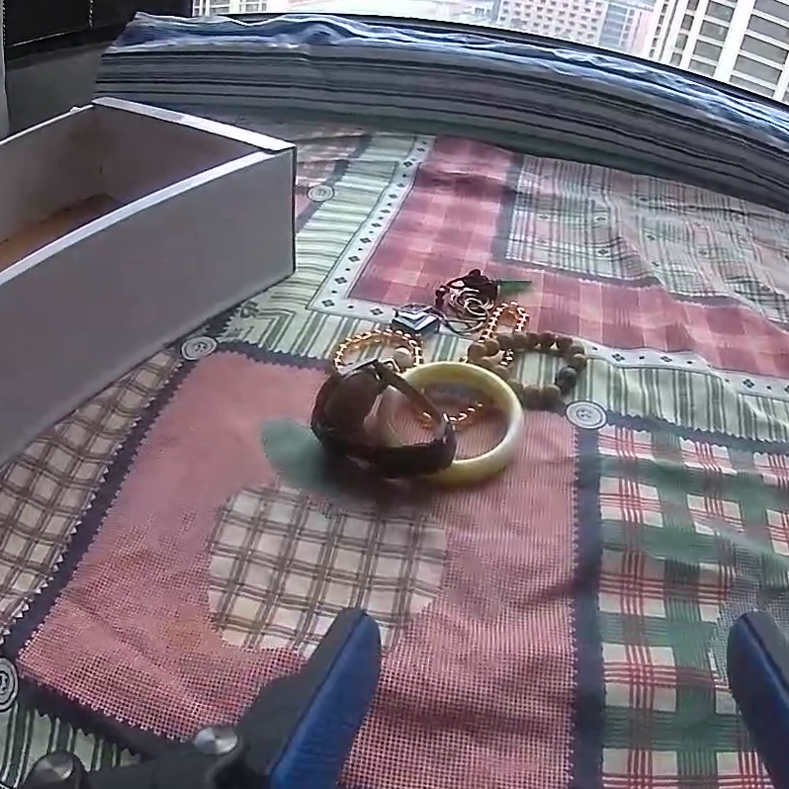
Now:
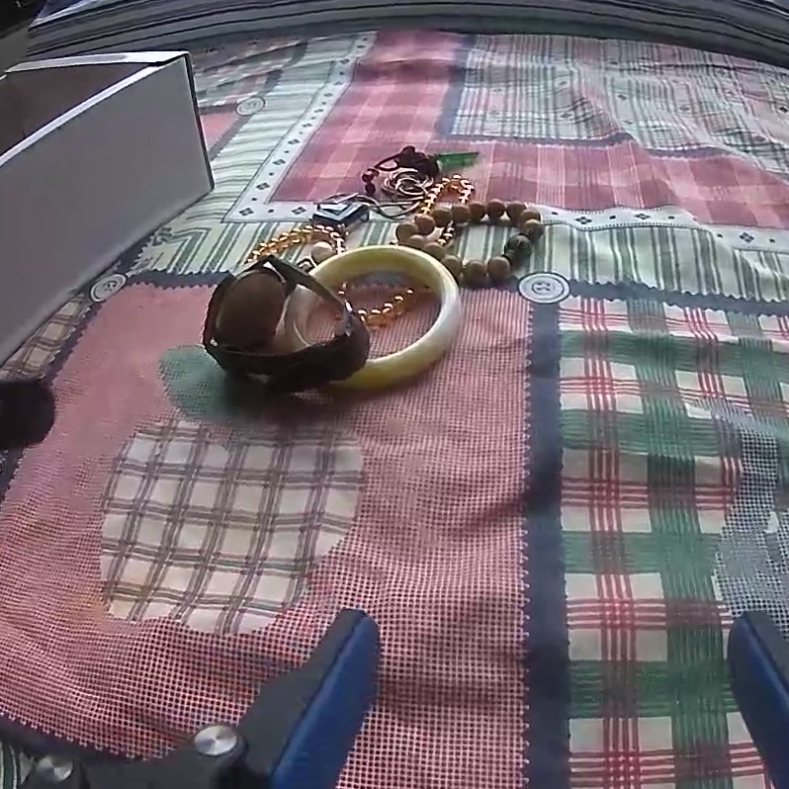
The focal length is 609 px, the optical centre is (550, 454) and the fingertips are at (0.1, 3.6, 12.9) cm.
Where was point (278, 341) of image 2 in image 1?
[369, 430]
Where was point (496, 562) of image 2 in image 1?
[551, 630]
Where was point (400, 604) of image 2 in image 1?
[479, 655]
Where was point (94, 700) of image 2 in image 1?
[213, 711]
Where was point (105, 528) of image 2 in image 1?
[212, 567]
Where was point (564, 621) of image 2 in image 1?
[601, 677]
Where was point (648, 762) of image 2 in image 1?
[659, 784]
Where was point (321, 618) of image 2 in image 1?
[417, 661]
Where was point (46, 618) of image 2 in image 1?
[154, 636]
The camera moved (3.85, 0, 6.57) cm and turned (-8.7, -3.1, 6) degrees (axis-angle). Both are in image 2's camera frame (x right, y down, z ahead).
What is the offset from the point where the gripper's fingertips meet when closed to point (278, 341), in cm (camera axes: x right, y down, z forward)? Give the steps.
Same point in image 1: (369, 430)
Lens distortion: too large to triangulate
Depth ≈ 23.7 cm
Right of the camera ≈ -11.6 cm
Down from the camera ≈ -4.8 cm
Offset = (right, down, depth) − fingertips = (-11.6, -4.8, 23.7) − (0.1, 3.6, 12.9) = (-11.7, -8.4, 10.8) cm
If I closed now, would that point be between the fingertips? no
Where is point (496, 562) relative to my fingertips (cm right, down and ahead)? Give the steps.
Same point in image 1: (551, 630)
Lens distortion: small
Without the rotation = (551, 630) rotated by (8.7, 3.1, -6) degrees = (597, 531)
Parallax in x = 597 − 496 = 101 px
Pixels from centre = 597 − 550 = 47 px
Depth = (focal length × move right − pixels from centre × move ahead) / parallax = (609 × 3.85 − 47 × 6.57) / 101 = (2344.65 − 308.79) / 101 = 2035.86 / 101 = 20.2 cm
Right of the camera = (x − centre x) × depth / focal length = (496 − 550) × 20.2 / 609 = -1.8 cm
Down from the camera = (y − centre y) × depth / focal length = (562 − 454) × 20.2 / 609 = 3.6 cm
Offset = (right, down, depth) − fingertips = (-1.8, 3.6, 20.2) − (0.1, 3.6, 12.9) = (-1.9, 0.0, 7.3) cm
If I closed now, would that point be between the fingertips? no
